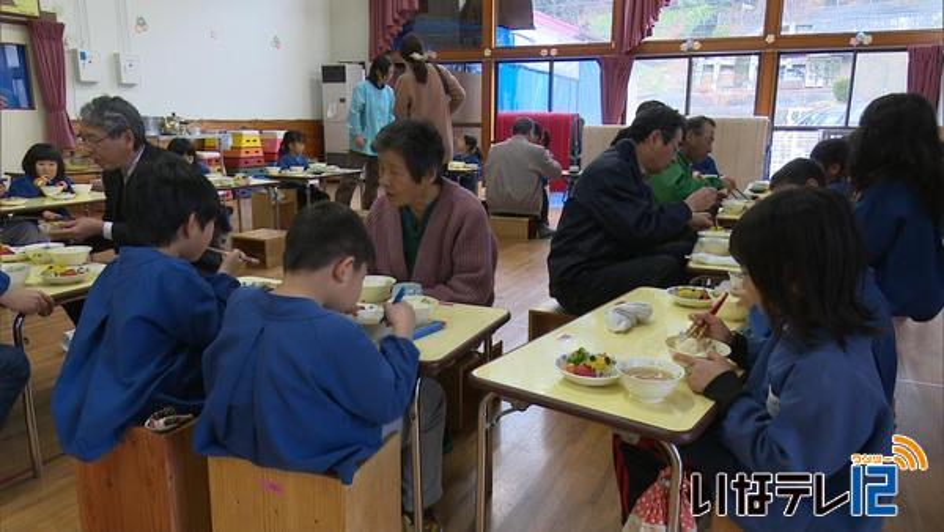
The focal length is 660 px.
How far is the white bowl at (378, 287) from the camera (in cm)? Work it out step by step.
Edges: (361, 289), (393, 289)
Real size ≈ 9.4 cm
Size in the image = 393 - 361 = 32 px
Distance from the camera = focal length × real size / size in the image = 660 × 9.4 / 32 = 193.9 cm
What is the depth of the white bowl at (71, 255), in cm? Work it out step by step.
Edges: (48, 255), (90, 255)
Real size ≈ 16.0 cm
Size in the image = 90 - 48 = 42 px
Distance from the camera = focal length × real size / size in the image = 660 × 16.0 / 42 = 251.4 cm
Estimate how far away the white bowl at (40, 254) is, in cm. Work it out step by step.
Edges: (18, 252), (62, 246)
Real size ≈ 17.1 cm
Size in the image = √((62 - 18)² + (252 - 246)²) = 44 px
Distance from the camera = focal length × real size / size in the image = 660 × 17.1 / 44 = 256.5 cm
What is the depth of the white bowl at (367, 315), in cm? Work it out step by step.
Edges: (354, 314), (384, 314)
Real size ≈ 7.6 cm
Size in the image = 384 - 354 = 30 px
Distance from the camera = focal length × real size / size in the image = 660 × 7.6 / 30 = 167.2 cm
